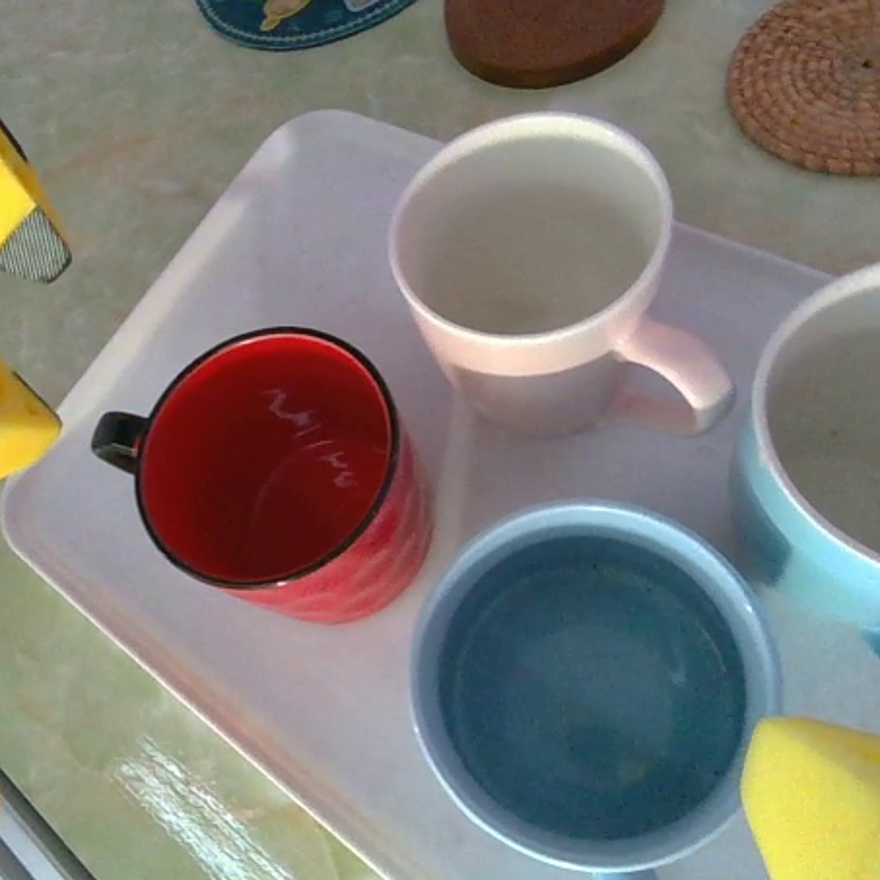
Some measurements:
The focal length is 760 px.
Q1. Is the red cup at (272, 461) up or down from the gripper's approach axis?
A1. The gripper should go down.

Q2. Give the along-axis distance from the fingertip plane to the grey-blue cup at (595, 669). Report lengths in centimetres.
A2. Estimated 13.9cm.

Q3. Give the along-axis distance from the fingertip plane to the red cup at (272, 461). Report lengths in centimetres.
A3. Estimated 20.5cm.

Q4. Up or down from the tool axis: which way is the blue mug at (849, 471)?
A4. The gripper should go down.

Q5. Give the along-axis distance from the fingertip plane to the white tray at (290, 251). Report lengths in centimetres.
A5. Estimated 31.4cm.

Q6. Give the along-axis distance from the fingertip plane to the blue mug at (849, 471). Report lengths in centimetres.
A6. Estimated 16.5cm.

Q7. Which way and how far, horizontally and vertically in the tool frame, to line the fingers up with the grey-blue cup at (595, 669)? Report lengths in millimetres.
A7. Move 82mm right and 101mm down.

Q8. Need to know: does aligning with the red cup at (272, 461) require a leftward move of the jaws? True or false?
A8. true

